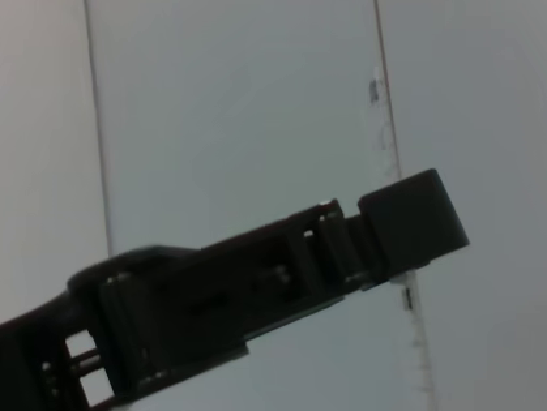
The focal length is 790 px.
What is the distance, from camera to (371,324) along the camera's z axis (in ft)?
1.88

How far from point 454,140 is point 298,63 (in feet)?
0.54

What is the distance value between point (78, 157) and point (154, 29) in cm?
16.0

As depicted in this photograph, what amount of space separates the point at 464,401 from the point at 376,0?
285 millimetres

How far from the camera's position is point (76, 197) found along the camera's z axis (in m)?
0.83

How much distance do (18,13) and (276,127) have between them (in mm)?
341

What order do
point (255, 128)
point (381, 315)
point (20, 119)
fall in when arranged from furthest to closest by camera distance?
1. point (20, 119)
2. point (255, 128)
3. point (381, 315)

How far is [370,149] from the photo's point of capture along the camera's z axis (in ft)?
1.89

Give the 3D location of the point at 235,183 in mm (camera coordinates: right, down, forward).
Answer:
(-33, -19, 691)

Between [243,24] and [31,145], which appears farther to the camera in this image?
[31,145]

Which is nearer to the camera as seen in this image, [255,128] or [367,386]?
[367,386]

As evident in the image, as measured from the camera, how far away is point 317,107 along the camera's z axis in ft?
2.02

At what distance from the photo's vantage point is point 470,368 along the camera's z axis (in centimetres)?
51.0

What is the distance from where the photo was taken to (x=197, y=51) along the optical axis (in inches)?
28.76

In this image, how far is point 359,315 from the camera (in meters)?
0.58

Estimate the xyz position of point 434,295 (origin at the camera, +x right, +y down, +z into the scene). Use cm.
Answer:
(10.8, 6.1, 53.2)

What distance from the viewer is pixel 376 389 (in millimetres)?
570

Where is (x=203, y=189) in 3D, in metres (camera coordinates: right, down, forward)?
(-0.065, -0.014, 0.726)

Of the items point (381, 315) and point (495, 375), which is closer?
point (495, 375)

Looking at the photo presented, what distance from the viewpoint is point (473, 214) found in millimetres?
510

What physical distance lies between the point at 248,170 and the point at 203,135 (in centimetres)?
7.3

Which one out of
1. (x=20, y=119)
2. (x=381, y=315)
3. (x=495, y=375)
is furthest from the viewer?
(x=20, y=119)

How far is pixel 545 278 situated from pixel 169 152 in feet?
1.33
